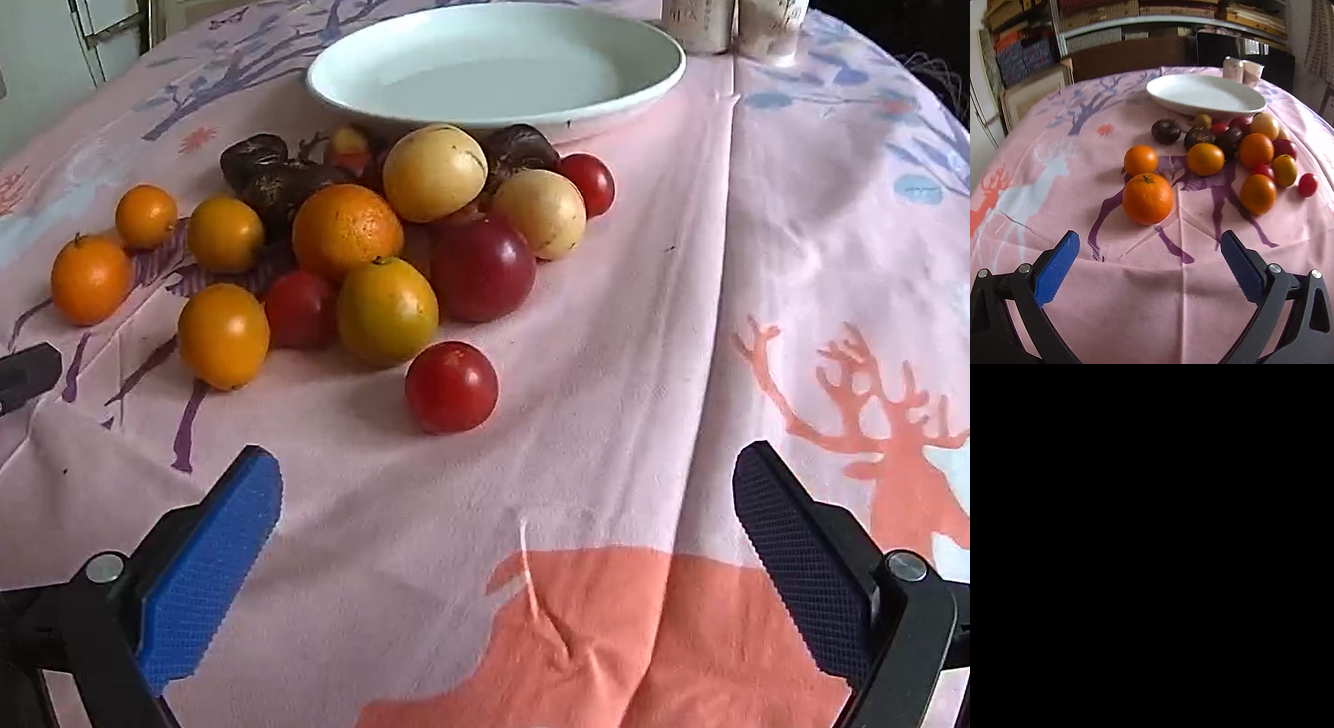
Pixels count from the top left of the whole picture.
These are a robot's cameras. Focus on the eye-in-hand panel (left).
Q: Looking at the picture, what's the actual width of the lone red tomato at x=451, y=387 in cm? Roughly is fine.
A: 3 cm
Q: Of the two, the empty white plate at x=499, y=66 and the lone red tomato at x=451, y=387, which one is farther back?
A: the empty white plate
